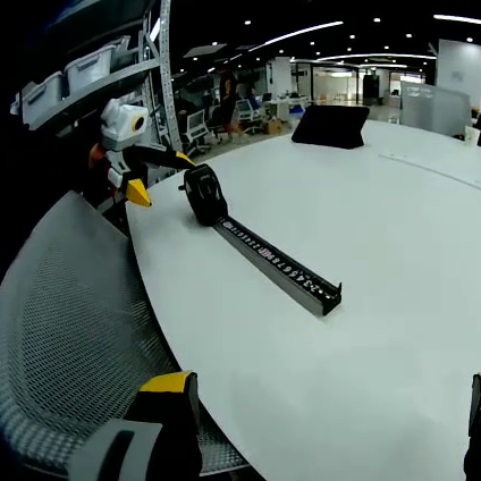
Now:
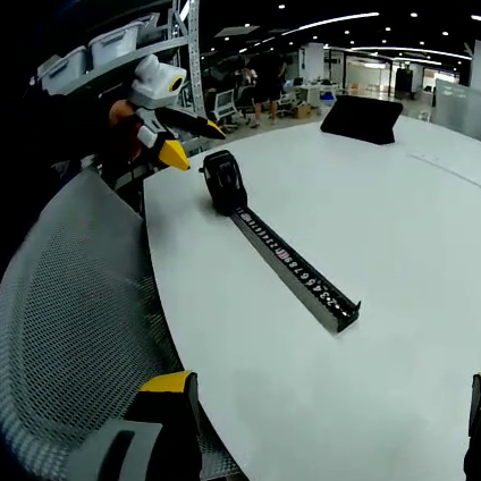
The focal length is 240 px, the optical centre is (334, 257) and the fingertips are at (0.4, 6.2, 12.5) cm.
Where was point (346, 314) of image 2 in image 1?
[330, 297]
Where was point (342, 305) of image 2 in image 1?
[325, 290]
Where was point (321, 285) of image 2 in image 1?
[303, 275]
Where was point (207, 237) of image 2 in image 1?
[191, 247]
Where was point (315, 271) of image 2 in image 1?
[297, 263]
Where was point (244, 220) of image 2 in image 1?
[226, 228]
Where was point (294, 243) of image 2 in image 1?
[275, 243]
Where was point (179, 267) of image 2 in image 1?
[168, 277]
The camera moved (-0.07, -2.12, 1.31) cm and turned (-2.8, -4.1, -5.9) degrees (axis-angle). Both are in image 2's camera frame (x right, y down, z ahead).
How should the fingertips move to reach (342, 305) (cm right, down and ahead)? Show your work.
Match in image 1: (325, 290)
Lens distortion: small
With the camera's turn undone = (325, 290) rotated by (2.8, 4.1, 5.9) degrees = (339, 278)
Disparity in y = 278 - 305 = -27 px
Pixels from centre = 278 - 257 = 21 px
Depth = (focal length * move down - pixels from centre * move ahead) / disparity = (240 * (-2.12) - 21 * 1.31) / (-27) = (-508.8 - 27.51) / (-27) = -536.31 / (-27) = 19.9 cm
Right of the camera = (x - centre x) * depth / focal length = (342 - 334) * 19.9 / 240 = 0.7 cm
Down from the camera = (y - centre y) * depth / focal length = (305 - 257) * 19.9 / 240 = 4.0 cm
Offset = (right, down, depth) - fingertips = (0.7, 4.0, 19.9) - (0.4, 6.2, 12.5) = (0.3, -2.2, 7.4) cm
Between the fingers? no
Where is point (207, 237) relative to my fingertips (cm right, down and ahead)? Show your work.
Match in image 1: (191, 247)
Lens distortion: too large to triangulate
Depth by eye ≈ 28.5 cm
Right of the camera ≈ -16.8 cm
Down from the camera ≈ -2.6 cm
Offset = (right, down, depth) - fingertips = (-16.8, -2.6, 28.5) - (0.4, 6.2, 12.5) = (-17.2, -8.8, 16.0) cm
Between the fingers? no
